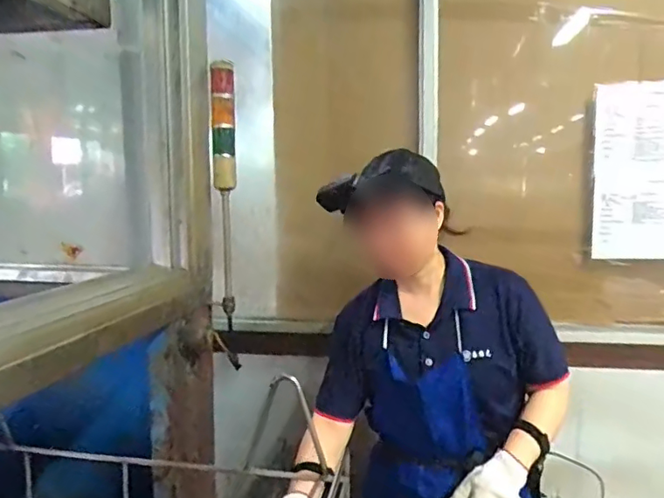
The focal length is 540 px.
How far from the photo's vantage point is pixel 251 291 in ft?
5.00

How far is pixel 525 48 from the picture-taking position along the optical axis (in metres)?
1.38

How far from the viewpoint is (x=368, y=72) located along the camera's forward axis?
4.965 feet

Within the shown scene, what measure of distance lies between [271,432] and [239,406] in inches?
5.24

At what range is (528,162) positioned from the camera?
1329 millimetres

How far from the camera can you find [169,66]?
1076 millimetres

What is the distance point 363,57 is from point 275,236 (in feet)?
1.81

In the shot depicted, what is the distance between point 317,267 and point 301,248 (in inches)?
3.13

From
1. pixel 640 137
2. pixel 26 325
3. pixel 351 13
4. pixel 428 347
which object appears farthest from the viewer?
pixel 351 13

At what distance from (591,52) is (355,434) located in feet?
3.59

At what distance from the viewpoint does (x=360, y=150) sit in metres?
1.56

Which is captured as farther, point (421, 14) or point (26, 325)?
point (421, 14)

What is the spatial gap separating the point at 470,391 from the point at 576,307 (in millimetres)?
544

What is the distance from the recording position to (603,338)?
4.507ft

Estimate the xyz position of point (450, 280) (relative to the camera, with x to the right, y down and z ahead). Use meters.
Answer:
(0.228, 0.061, 1.039)

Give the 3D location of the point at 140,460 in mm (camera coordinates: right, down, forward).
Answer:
(-360, 398, 1015)

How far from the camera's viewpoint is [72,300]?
823 mm

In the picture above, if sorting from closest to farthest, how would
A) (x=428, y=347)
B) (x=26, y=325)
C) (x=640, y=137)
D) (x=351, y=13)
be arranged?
(x=26, y=325), (x=428, y=347), (x=640, y=137), (x=351, y=13)

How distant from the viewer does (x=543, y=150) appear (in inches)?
52.22

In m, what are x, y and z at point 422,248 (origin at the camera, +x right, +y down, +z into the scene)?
(0.170, -0.001, 1.013)

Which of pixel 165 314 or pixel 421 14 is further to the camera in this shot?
pixel 421 14

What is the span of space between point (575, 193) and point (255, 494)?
1.14 meters
